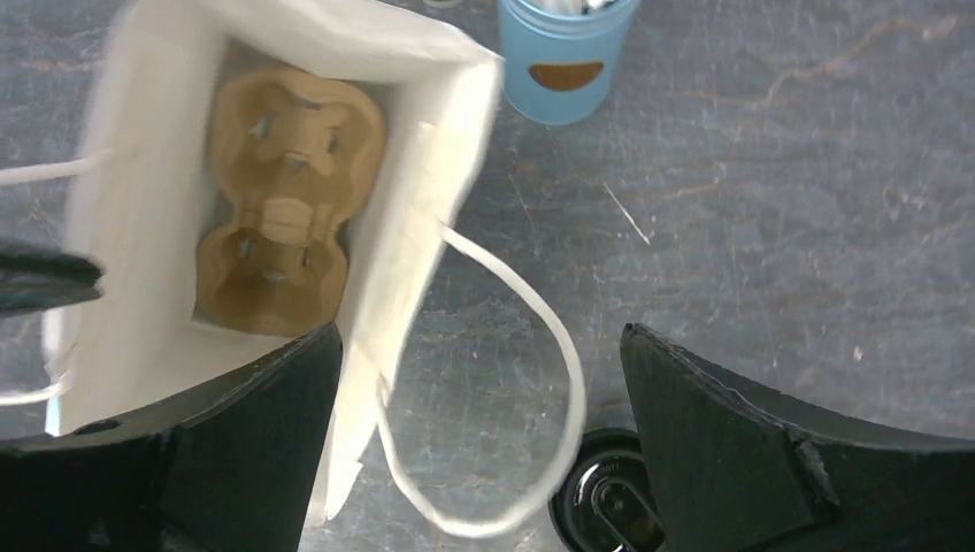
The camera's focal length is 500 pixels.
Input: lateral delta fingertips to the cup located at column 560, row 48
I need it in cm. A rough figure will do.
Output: 6 cm right.
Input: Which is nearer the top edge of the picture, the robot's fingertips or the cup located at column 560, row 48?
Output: The cup located at column 560, row 48.
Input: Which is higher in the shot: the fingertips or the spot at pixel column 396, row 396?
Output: The fingertips.
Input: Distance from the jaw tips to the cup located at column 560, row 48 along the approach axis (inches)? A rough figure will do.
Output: 11 in.
